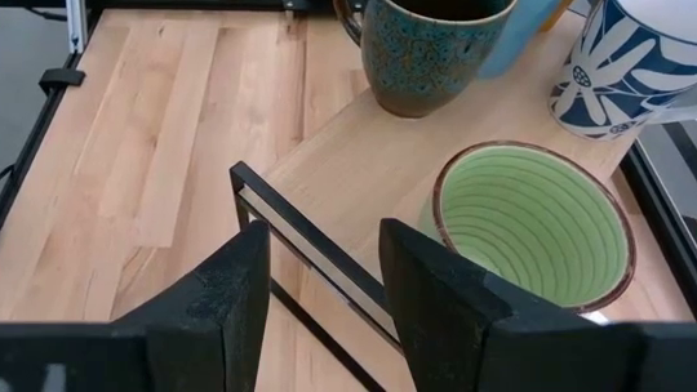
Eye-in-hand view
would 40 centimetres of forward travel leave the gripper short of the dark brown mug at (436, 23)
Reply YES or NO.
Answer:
NO.
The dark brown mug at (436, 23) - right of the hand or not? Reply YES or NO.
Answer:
YES.
